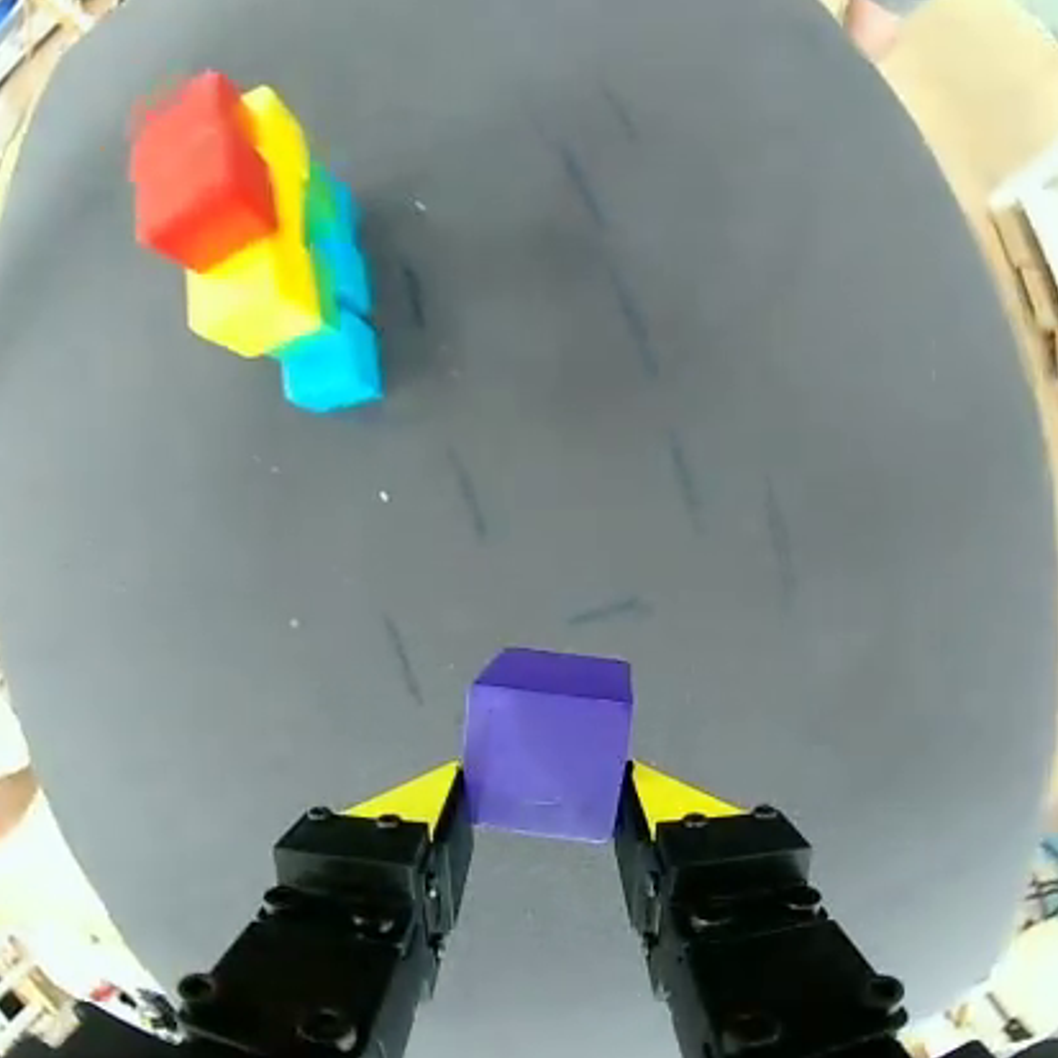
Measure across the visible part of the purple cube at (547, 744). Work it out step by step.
Real size ≈ 2.9 cm
Edge pixels: (465, 735), (628, 754)
Size in the image = √((628 − 465)² + (754 − 735)²) = 164 px
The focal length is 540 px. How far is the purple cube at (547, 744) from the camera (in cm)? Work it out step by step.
Depth = focal length × real size / size in the image = 540 × 2.9 / 164 = 9.5 cm
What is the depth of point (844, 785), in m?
0.22
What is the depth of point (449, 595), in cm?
21.4
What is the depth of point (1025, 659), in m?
0.21
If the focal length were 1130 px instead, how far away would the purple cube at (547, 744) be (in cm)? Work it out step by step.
Depth = focal length × real size / size in the image = 1130 × 2.9 / 164 = 20.0 cm
